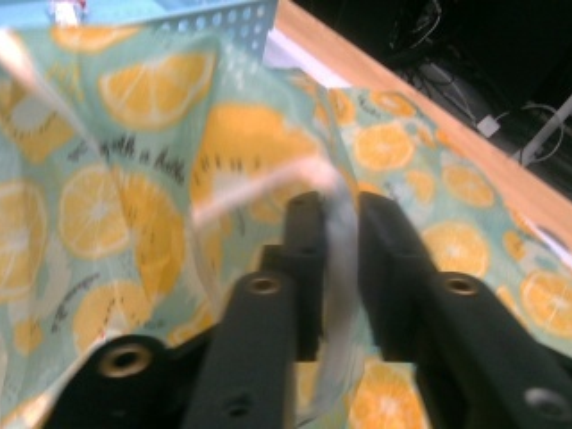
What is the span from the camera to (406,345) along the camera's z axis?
7.5 cm

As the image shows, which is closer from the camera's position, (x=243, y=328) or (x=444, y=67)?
(x=243, y=328)

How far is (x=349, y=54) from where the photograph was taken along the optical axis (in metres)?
0.488

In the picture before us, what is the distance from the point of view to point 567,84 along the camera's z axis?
1332 mm

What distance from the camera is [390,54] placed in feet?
5.365

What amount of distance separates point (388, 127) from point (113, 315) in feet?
0.853

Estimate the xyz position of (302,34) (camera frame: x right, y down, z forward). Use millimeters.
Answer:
(22, -229, 493)

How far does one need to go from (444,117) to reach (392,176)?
0.183 meters

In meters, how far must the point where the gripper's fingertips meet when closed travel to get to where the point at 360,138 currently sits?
0.235

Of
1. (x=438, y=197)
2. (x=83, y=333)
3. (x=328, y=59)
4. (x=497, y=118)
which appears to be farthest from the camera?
(x=497, y=118)

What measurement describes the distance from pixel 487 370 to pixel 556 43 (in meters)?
1.731

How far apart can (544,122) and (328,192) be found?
1713 mm

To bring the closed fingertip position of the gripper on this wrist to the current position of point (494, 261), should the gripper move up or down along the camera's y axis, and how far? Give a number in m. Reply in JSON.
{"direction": "down", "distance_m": 0.027}

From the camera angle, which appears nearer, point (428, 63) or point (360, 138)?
point (360, 138)

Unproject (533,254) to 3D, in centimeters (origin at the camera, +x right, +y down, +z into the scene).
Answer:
(18.3, 3.0, 27.5)

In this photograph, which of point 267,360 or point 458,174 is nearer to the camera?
point 267,360

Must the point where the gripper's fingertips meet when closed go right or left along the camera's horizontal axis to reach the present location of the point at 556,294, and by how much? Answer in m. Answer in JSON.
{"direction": "right", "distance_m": 0.172}

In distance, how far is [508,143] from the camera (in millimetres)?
1536

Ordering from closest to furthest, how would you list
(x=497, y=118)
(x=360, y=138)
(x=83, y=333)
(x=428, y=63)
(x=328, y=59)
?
1. (x=83, y=333)
2. (x=360, y=138)
3. (x=328, y=59)
4. (x=497, y=118)
5. (x=428, y=63)

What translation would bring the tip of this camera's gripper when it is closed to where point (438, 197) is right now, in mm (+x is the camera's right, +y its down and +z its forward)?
(104, -20, 185)

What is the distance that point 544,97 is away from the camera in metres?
1.430

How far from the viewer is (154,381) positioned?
0.188 feet

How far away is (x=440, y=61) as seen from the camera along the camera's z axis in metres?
1.865

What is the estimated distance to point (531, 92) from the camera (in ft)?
4.827

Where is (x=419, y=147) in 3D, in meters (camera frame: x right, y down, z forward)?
(0.116, -0.058, 0.330)

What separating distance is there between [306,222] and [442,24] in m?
1.966
